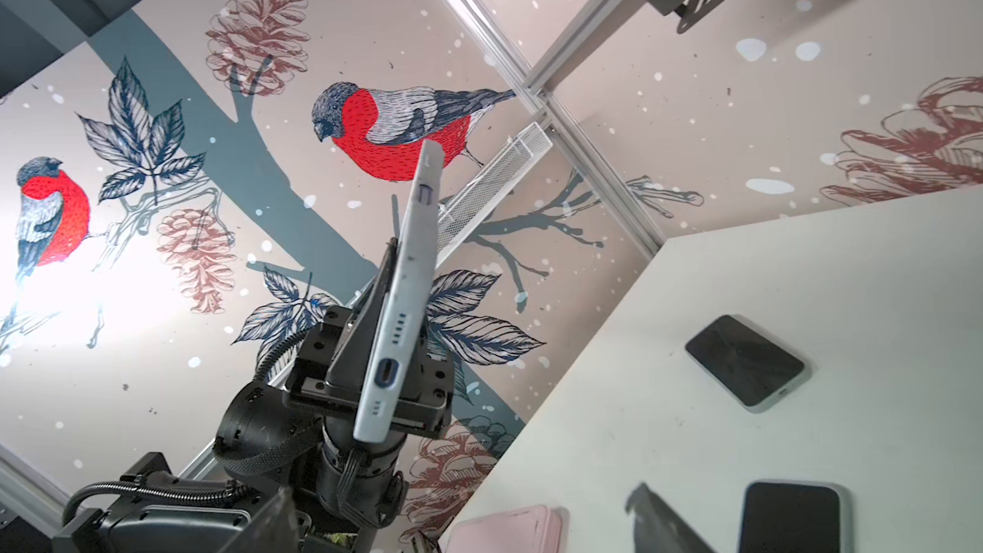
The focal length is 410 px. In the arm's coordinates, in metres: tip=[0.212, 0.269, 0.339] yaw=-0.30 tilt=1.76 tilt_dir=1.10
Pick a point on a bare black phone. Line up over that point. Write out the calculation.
Bare black phone: at (790, 550)
Spot straight below the gripper: below the image
Gap right in the image: about 0.067 m
Gap up in the image: about 0.191 m
Image right, in the arm's axes = (cos(yaw), sin(yaw)) = (cos(-0.30), sin(-0.30)) = (0.955, -0.296)
Image up, in the arm's axes = (-sin(yaw), cos(yaw)) = (0.296, 0.955)
Move = gap right * image right + gap up * image up = 0.067 * (0.955, -0.296) + 0.191 * (0.296, 0.955) = (0.121, 0.163) m
New position = tip + move = (0.212, 0.269) + (0.121, 0.163) = (0.333, 0.432) m
Distance to move = sqrt(0.121^2 + 0.163^2) = 0.203 m
Lined up before the move (within 0.02 m)? 0.203 >= 0.02, so no
